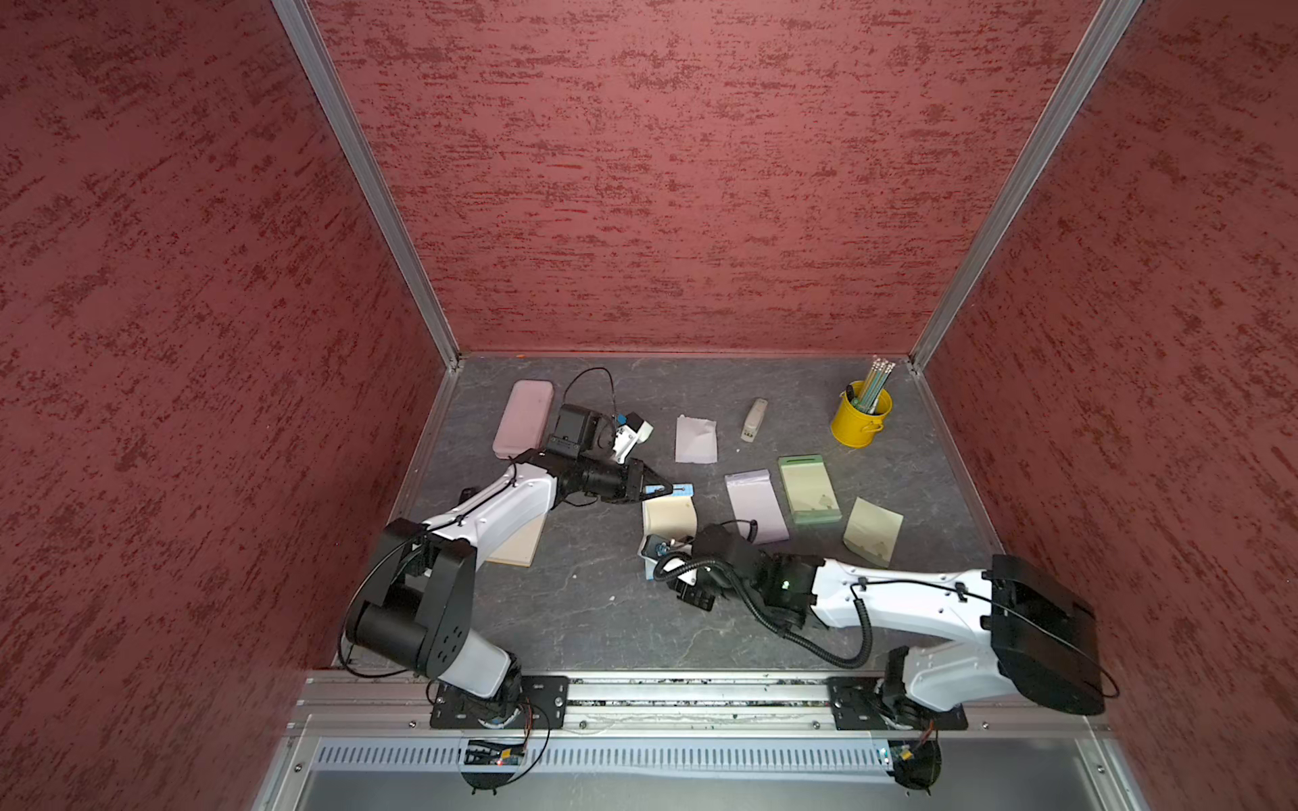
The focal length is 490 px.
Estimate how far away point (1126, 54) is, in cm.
72.0
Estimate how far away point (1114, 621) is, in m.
0.734
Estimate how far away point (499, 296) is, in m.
1.130
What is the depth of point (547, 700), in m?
0.752
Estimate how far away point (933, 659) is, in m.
0.604
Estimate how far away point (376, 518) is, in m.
0.967
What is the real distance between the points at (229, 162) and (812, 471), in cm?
105.0
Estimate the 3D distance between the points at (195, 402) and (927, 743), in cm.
108.7
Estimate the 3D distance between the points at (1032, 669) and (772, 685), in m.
0.446
